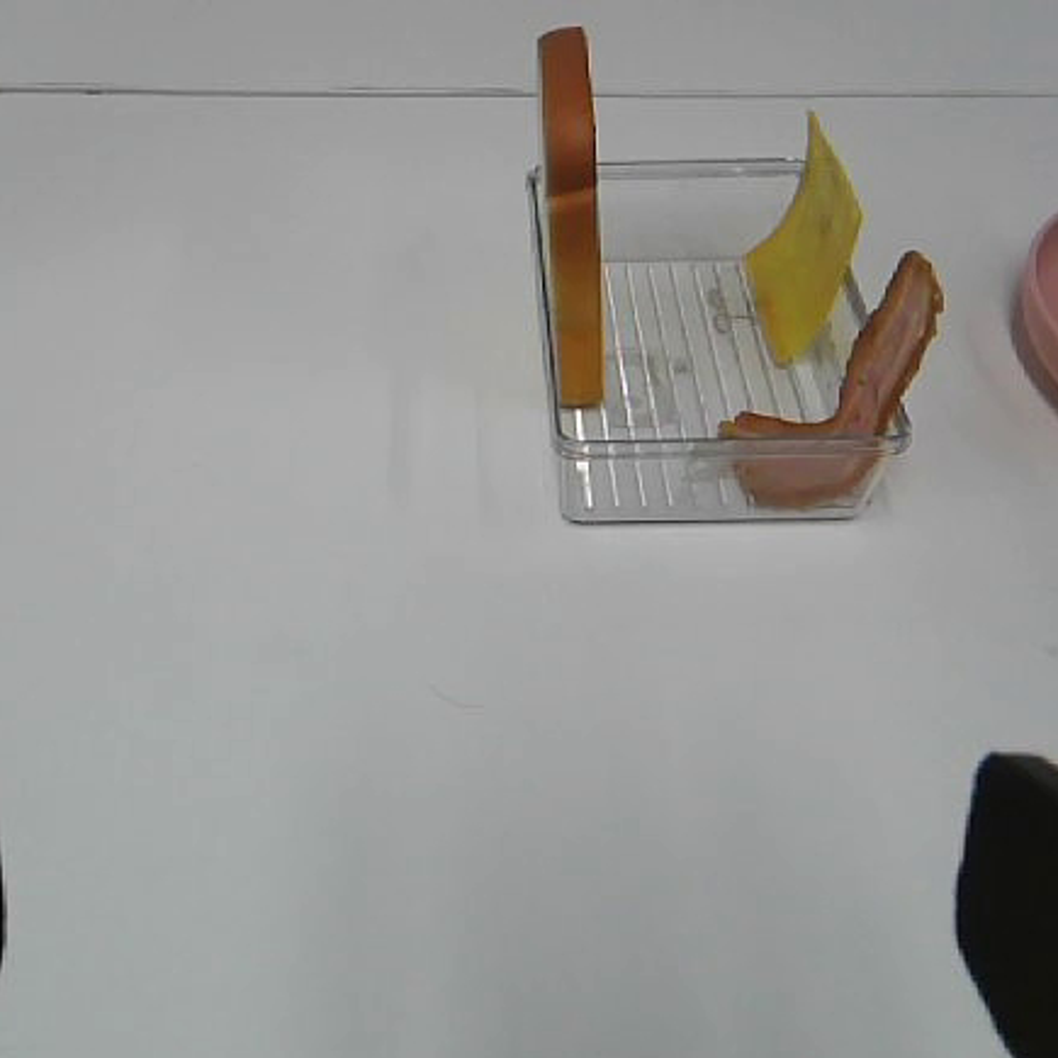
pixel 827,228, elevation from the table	5.5 cm
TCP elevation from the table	24.4 cm
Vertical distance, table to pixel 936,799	0.0 cm
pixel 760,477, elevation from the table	2.1 cm
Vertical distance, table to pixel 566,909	0.0 cm
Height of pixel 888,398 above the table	5.1 cm
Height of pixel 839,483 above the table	1.8 cm
